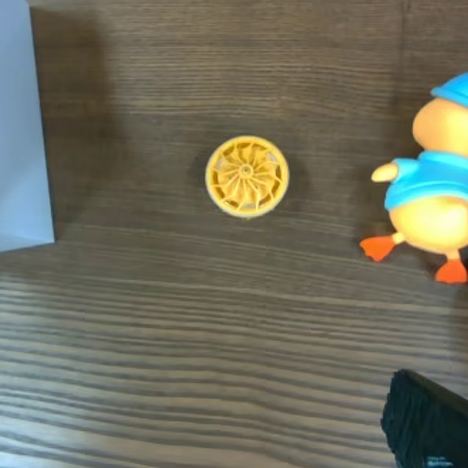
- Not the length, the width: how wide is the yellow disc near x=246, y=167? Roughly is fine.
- 5 centimeters
